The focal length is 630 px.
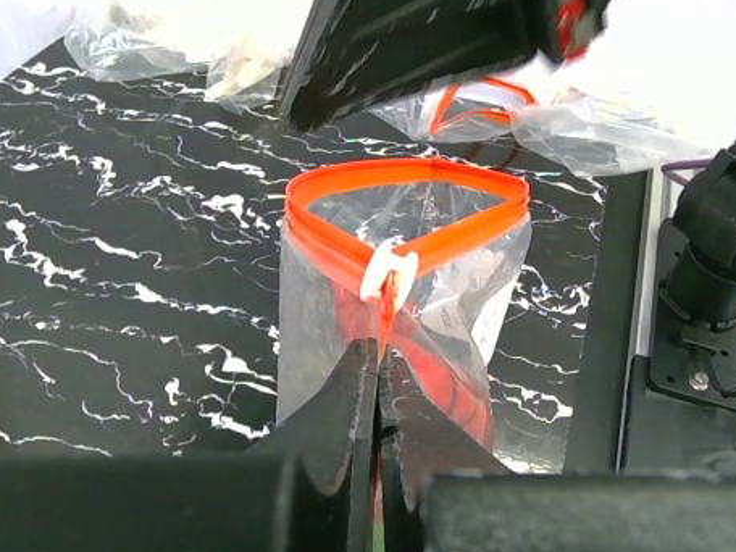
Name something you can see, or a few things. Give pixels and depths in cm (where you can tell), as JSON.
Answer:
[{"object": "white slider", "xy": [384, 268], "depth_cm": 14.8}, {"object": "red-orange zipper", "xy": [352, 183]}]

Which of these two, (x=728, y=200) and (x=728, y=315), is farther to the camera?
(x=728, y=315)

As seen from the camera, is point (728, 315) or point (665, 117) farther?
point (665, 117)

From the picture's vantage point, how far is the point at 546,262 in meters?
0.564

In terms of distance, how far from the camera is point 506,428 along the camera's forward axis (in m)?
0.455

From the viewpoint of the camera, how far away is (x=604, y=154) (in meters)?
0.626

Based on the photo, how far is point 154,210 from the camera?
60.6 cm

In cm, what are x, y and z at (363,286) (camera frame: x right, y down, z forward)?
(-0.1, 0.3, 15.0)

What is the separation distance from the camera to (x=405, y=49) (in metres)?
0.190

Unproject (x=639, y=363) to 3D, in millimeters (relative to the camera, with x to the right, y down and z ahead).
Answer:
(215, 69, 488)

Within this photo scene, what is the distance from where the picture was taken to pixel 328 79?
19.4 centimetres

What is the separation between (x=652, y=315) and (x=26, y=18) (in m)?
0.778

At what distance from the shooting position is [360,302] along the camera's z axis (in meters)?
0.154

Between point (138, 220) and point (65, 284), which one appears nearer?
point (65, 284)

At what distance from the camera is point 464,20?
7.23 inches

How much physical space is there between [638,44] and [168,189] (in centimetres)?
52.4

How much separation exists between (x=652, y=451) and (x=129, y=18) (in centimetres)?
73.4

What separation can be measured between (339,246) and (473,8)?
8.0 cm
